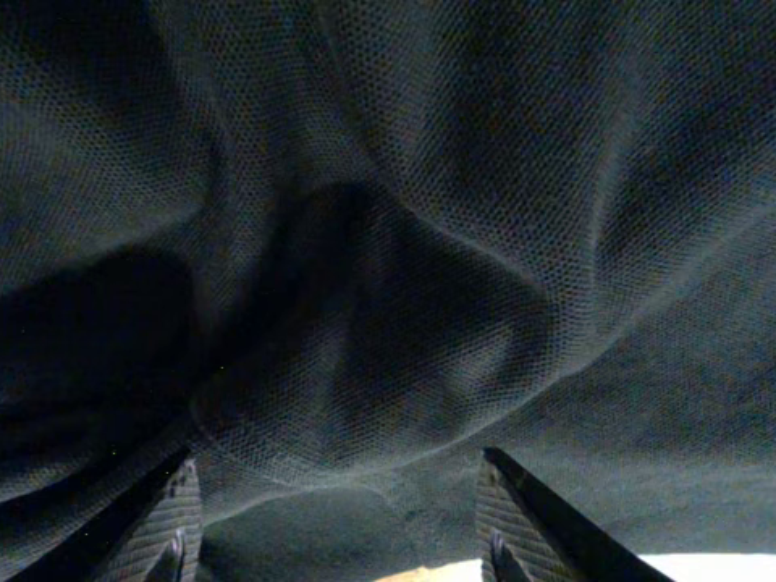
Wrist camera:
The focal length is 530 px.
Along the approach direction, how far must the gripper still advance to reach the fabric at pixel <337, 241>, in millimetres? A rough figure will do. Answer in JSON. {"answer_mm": 27}
